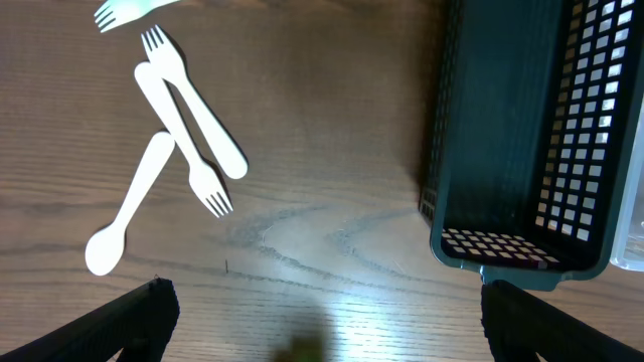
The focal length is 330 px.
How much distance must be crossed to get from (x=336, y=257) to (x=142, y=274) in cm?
19.5

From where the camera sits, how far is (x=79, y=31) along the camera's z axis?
301 millimetres

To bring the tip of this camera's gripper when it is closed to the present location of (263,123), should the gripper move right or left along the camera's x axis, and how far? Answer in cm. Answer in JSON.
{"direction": "left", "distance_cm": 5.7}

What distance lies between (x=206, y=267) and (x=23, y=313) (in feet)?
0.642

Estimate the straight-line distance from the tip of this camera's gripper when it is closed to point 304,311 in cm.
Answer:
25.2

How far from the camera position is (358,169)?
0.313 meters

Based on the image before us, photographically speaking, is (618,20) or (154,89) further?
(154,89)

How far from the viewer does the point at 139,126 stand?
1.016ft

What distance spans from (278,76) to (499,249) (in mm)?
243

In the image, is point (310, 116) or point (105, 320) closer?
point (105, 320)

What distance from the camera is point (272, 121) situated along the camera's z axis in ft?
1.013

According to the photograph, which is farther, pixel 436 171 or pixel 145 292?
pixel 436 171

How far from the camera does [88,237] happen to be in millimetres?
321

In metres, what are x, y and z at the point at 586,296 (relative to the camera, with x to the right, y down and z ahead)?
(0.261, 0.115, 0.323)

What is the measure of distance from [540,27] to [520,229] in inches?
7.41

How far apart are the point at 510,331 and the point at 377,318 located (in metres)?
0.265

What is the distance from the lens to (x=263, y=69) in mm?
304

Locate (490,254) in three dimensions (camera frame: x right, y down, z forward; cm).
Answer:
(12.7, 5.7, 25.0)

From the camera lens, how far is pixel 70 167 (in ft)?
1.031

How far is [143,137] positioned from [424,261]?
298 millimetres

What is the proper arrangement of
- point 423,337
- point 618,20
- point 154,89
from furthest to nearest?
point 423,337
point 154,89
point 618,20

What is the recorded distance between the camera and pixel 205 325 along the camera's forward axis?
33.0 centimetres

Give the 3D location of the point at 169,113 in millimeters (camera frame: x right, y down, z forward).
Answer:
(-147, -65, 308)

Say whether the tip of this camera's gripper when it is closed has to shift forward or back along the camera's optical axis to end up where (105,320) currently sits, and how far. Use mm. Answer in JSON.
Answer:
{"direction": "back", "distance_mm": 29}

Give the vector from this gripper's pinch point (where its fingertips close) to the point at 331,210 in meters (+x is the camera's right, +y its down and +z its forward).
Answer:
(0.007, -0.005, 0.222)

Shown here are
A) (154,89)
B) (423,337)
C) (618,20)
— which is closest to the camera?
(618,20)

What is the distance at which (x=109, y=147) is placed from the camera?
312 millimetres
